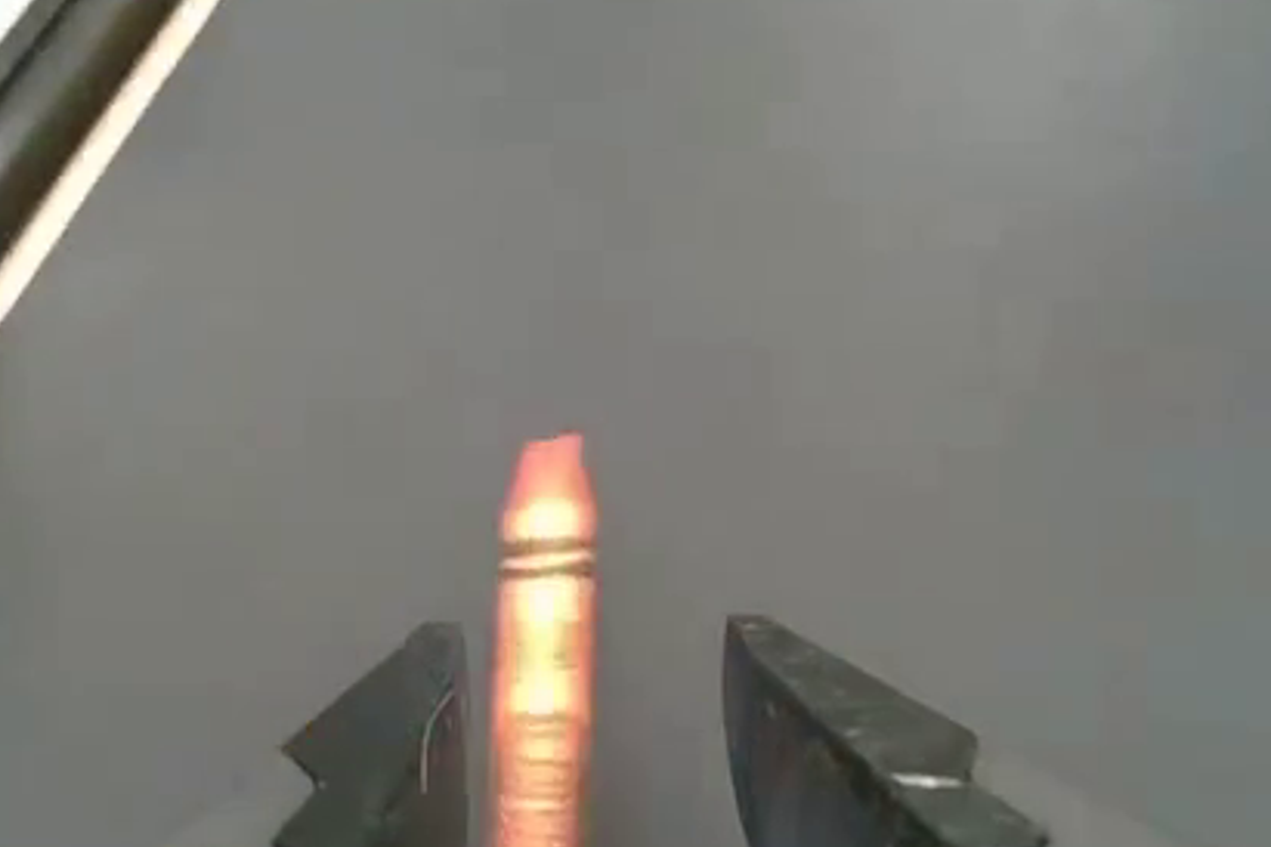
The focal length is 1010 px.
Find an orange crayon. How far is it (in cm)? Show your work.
Location: (542, 697)
Opposite edges: (493, 750), (586, 752)
Size in the image = √((586 − 493)² + (752 − 750)²) = 93 px
Actual size ≈ 1.3 cm
Depth = focal length × actual size / size in the image = 1010 × 1.3 / 93 = 14.1 cm
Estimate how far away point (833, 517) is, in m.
0.154
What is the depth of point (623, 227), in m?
0.178
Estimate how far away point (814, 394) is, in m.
0.163
